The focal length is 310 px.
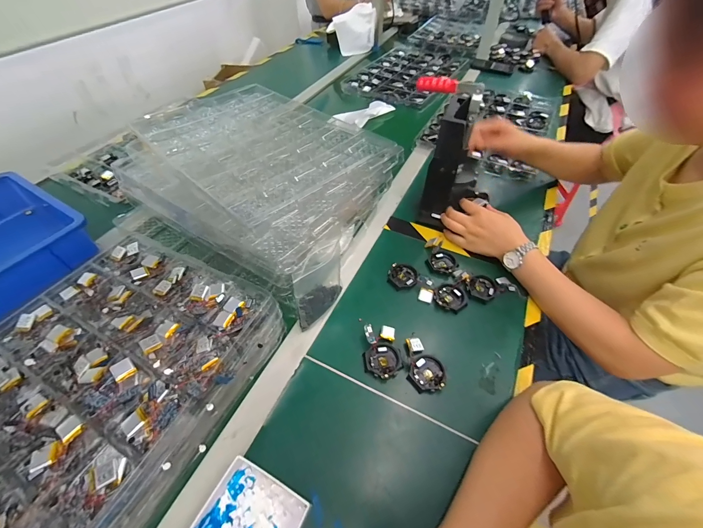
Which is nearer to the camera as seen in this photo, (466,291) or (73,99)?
(466,291)

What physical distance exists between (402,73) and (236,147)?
79.6 centimetres

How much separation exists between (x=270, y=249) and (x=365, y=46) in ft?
3.788

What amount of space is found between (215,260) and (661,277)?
2.277 ft

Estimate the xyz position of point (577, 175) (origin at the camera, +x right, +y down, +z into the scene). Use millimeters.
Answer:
(489, -191, 669)

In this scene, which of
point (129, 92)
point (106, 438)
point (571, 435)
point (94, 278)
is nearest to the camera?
point (571, 435)

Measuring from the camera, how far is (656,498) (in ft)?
0.609

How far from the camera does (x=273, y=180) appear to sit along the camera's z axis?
49.6cm

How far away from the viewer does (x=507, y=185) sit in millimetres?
737

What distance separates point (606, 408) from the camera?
0.933 feet

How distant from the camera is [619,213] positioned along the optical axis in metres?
0.529

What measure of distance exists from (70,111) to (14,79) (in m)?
0.201

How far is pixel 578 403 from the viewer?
0.301 m

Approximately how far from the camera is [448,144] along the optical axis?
50.9 cm

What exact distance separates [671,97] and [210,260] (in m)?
0.691

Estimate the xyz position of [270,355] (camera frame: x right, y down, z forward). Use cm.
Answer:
(-11.8, 13.2, 44.7)

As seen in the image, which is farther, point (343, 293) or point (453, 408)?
point (343, 293)

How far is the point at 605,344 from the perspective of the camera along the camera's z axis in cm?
41.6

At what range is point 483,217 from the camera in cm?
54.1

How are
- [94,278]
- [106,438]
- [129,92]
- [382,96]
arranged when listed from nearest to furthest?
[106,438]
[94,278]
[382,96]
[129,92]

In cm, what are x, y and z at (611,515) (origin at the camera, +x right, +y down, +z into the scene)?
(16.9, 16.4, 20.1)

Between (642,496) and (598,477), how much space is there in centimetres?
4.6

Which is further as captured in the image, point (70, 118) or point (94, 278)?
point (70, 118)
